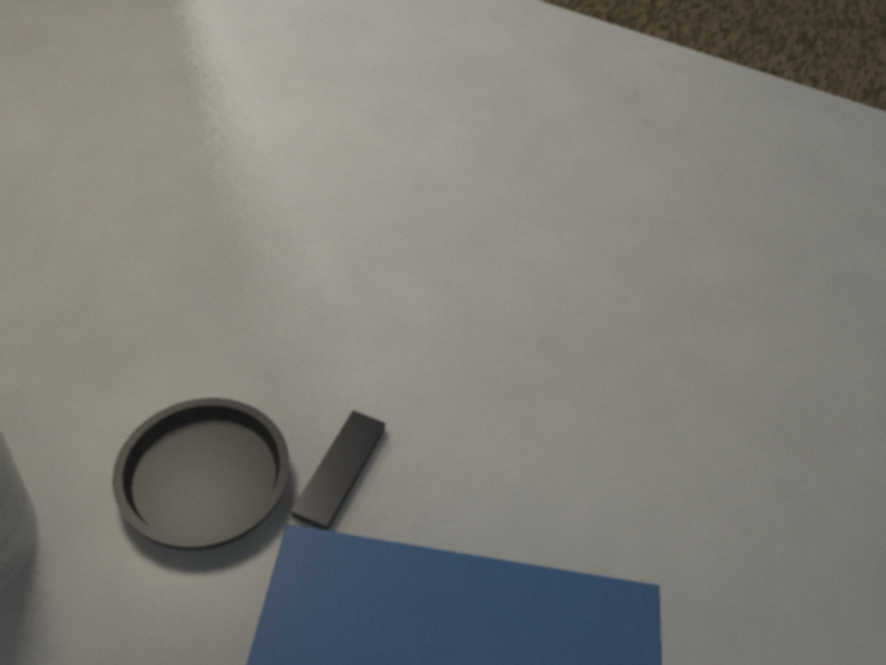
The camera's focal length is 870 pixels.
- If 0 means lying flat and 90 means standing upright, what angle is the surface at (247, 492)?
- 0 deg
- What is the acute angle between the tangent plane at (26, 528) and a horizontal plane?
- 87 deg
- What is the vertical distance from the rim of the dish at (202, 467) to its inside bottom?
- 1.0 cm
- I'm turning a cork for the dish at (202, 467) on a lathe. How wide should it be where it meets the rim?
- 7.6 cm
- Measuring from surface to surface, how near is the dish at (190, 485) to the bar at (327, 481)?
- 0.7 cm
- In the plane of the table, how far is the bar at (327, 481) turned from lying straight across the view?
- 67 deg
